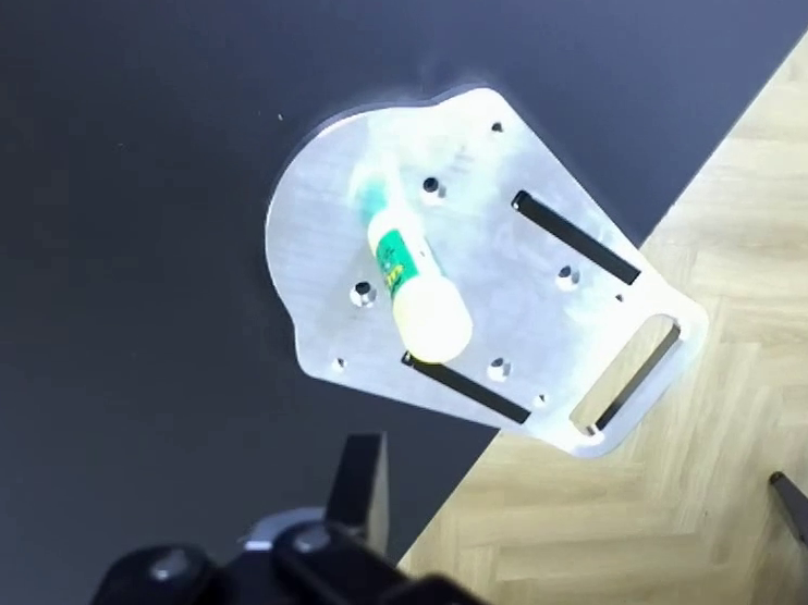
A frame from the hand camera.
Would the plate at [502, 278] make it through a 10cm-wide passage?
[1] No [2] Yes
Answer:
1
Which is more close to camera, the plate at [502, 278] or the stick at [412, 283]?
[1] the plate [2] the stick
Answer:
2
